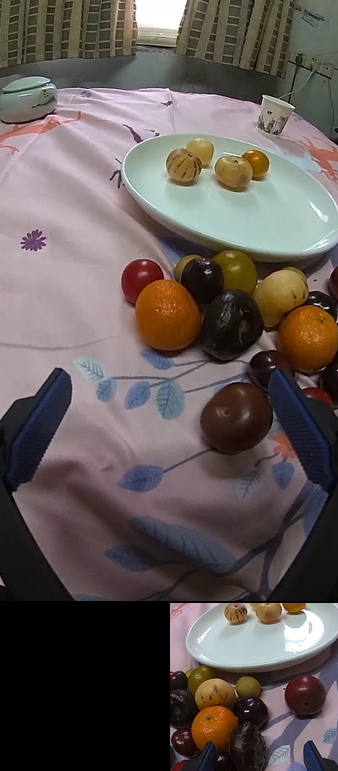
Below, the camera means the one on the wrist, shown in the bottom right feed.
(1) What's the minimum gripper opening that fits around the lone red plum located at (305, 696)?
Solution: ~0.039 m
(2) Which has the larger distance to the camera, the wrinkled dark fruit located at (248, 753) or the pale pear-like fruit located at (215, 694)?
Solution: The pale pear-like fruit
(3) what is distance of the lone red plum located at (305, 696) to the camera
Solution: ~0.151 m
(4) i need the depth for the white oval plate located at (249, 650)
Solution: ~0.241 m
